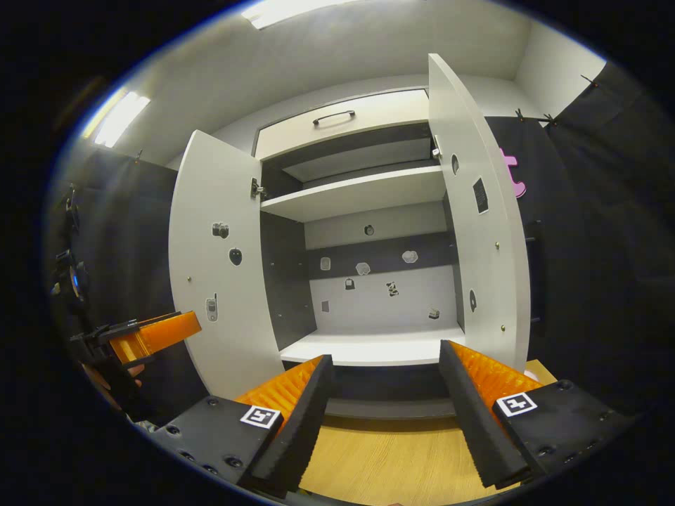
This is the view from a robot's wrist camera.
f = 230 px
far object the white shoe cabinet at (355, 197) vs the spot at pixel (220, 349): the white shoe cabinet at (355, 197)
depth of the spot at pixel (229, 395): 37 cm
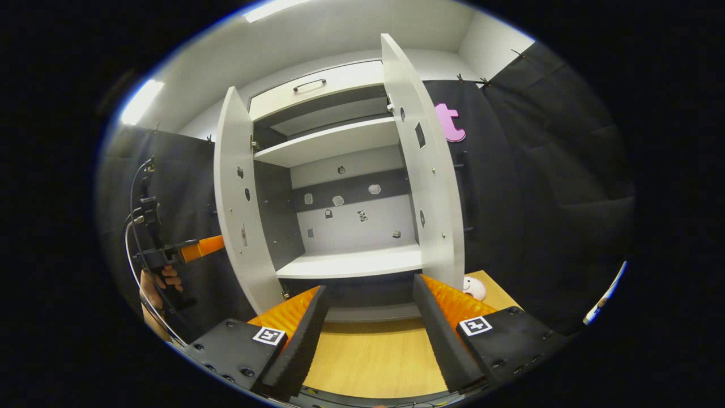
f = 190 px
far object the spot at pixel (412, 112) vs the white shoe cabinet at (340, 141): the white shoe cabinet at (340, 141)
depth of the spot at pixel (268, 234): 55 cm
